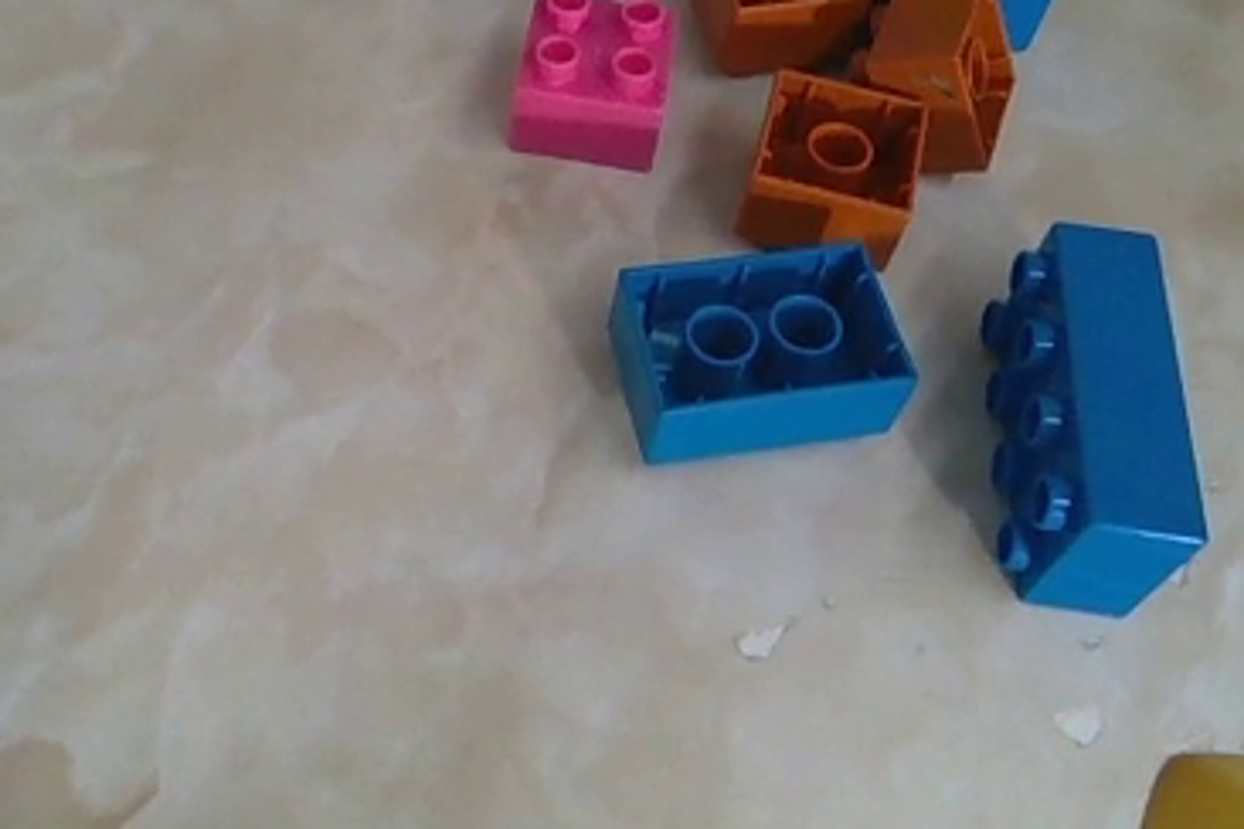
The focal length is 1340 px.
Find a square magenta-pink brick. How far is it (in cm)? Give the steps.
Position in the image: (593, 69)
Edges: (580, 162), (606, 1)
Size in the image = √((606 − 580)² + (162 − 1)²) = 163 px
Actual size ≈ 3.6 cm
Distance = focal length × actual size ÷ size in the image = 1340 × 3.6 ÷ 163 = 29.6 cm
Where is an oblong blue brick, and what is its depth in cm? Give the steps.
Position in the image: (763, 351)
Edges: (620, 370), (900, 331)
Size in the image = √((900 − 620)² + (370 − 331)²) = 283 px
Actual size ≈ 5.1 cm
Distance = focal length × actual size ÷ size in the image = 1340 × 5.1 ÷ 283 = 24.1 cm
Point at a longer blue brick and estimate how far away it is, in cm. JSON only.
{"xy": [1092, 416], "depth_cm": 22.3}
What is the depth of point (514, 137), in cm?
29.1
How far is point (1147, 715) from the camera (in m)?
0.226
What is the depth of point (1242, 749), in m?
0.223
